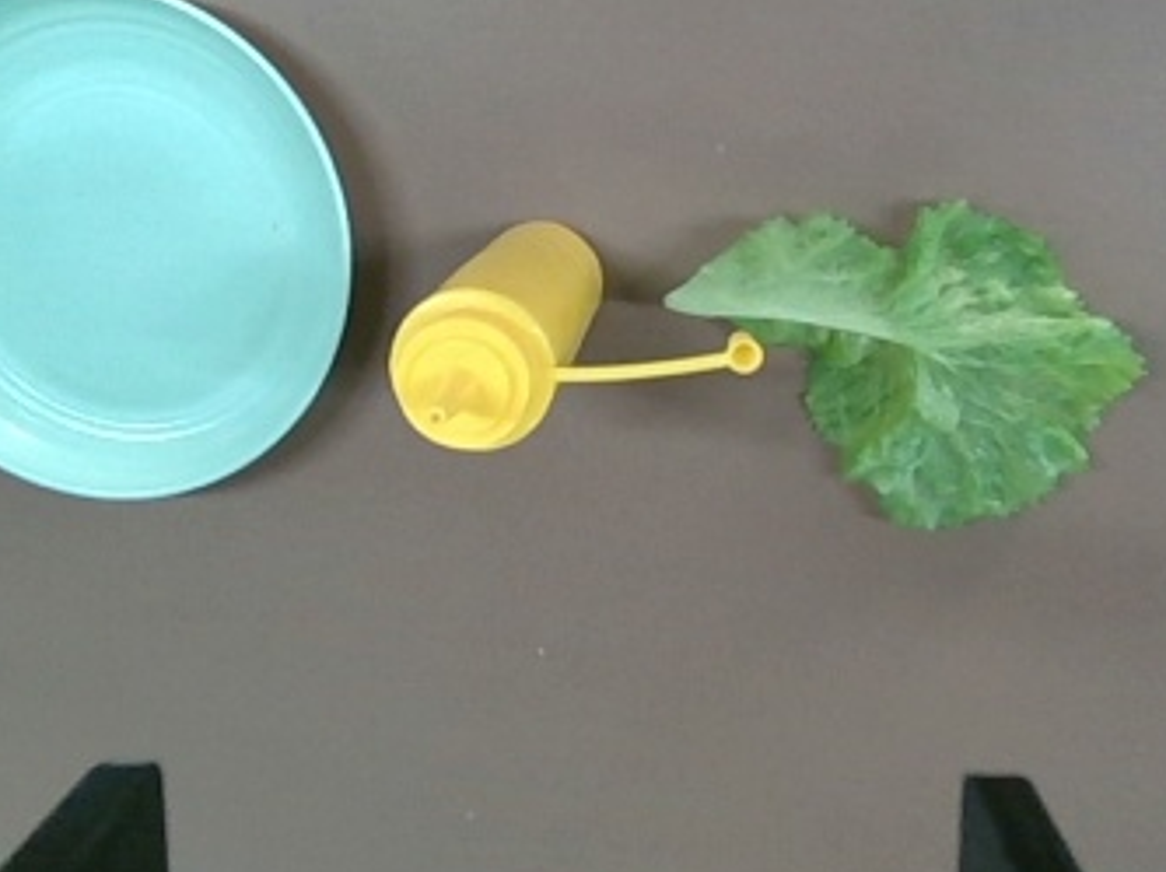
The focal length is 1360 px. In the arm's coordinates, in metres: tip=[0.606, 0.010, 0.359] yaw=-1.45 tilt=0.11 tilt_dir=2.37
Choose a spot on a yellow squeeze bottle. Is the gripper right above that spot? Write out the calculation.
Yellow squeeze bottle: at (481, 355)
Where the gripper would land: (684, 375)
Gap right in the picture ~ -0.055 m
Gap up in the picture ~ 0.009 m
Picture right, in the arm's axes = (cos(yaw), sin(yaw)) = (cos(-1.45), sin(-1.45)) = (0.121, -0.993)
Picture up, in the arm's axes = (-sin(yaw), cos(yaw)) = (0.993, 0.121)
Move = gap right * picture right + gap up * picture up = -0.055 * (0.121, -0.993) + 0.009 * (0.993, 0.121) = (0.002, 0.056) m
Goal = tip + move = (0.606, 0.010) + (0.002, 0.056) = (0.608, 0.066) m
Length of the move = sqrt(0.002**2 + 0.056**2) = 0.056 m
Lined up (within 0.02 m)? 0.056 >= 0.02, so no
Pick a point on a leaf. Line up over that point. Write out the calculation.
Leaf: at (961, 376)
Where the gripper would land: (684, 375)
Gap right in the picture ~ 0.094 m
Gap up in the picture ~ -0.029 m
Picture right, in the arm's axes = (cos(yaw), sin(yaw)) = (cos(-1.45), sin(-1.45)) = (0.121, -0.993)
Picture up, in the arm's axes = (-sin(yaw), cos(yaw)) = (0.993, 0.121)
Move = gap right * picture right + gap up * picture up = 0.094 * (0.121, -0.993) + (-0.029) * (0.993, 0.121) = (-0.017, -0.097) m
Goal = tip + move = (0.606, 0.010) + (-0.017, -0.097) = (0.589, -0.087) m
Length of the move = sqrt((-0.017)**2 + (-0.097)**2) = 0.098 m
Lined up to begin with (within 0.02 m)? 0.098 >= 0.02, so no
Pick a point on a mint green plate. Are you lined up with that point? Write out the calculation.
Mint green plate: at (99, 232)
Where the gripper would land: (684, 375)
Gap right in the picture ~ -0.236 m
Gap up in the picture ~ 0.026 m
Picture right, in the arm's axes = (cos(yaw), sin(yaw)) = (cos(-1.45), sin(-1.45)) = (0.121, -0.993)
Picture up, in the arm's axes = (-sin(yaw), cos(yaw)) = (0.993, 0.121)
Move = gap right * picture right + gap up * picture up = -0.236 * (0.121, -0.993) + 0.026 * (0.993, 0.121) = (-0.003, 0.237) m
Goal = tip + move = (0.606, 0.010) + (-0.003, 0.237) = (0.603, 0.247) m
Length of the move = sqrt((-0.003)**2 + 0.237**2) = 0.237 m
Lined up (within 0.02 m)? 0.237 >= 0.02, so no
